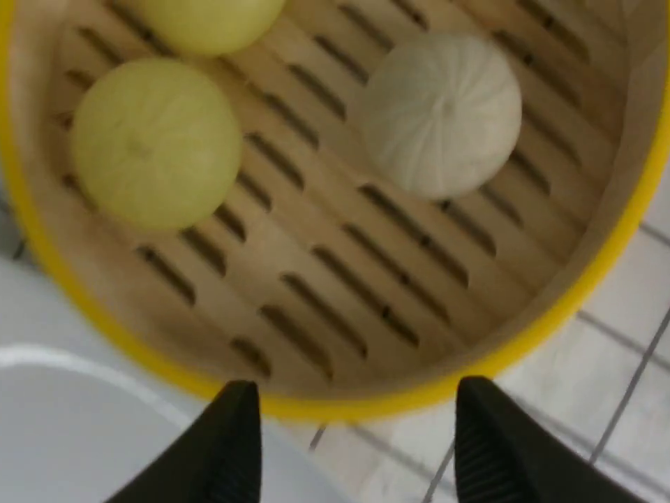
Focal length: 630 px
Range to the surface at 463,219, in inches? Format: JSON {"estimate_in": 9.1}
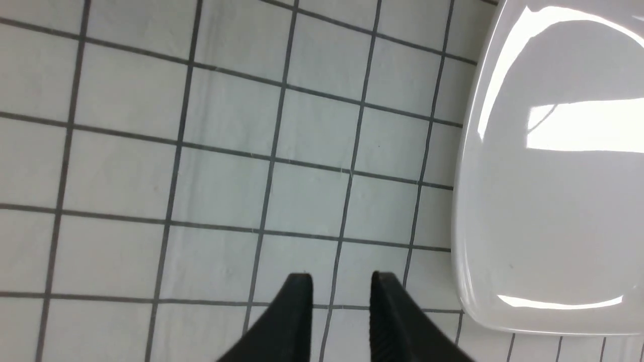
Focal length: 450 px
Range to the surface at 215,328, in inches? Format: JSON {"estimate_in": 9.5}
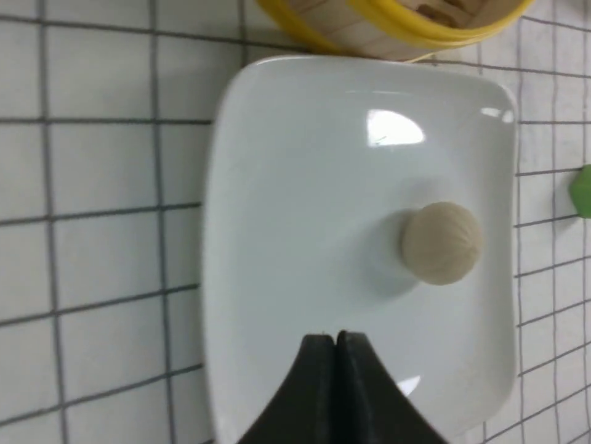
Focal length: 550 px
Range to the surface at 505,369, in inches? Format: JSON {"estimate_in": 15.3}
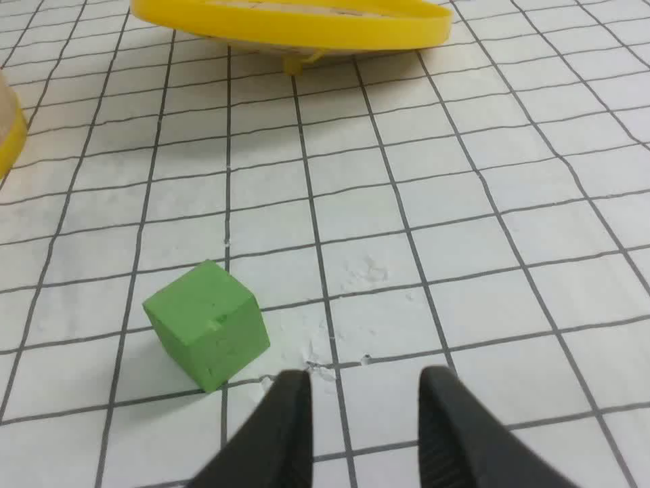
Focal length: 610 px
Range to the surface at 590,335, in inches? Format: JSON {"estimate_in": 10.3}
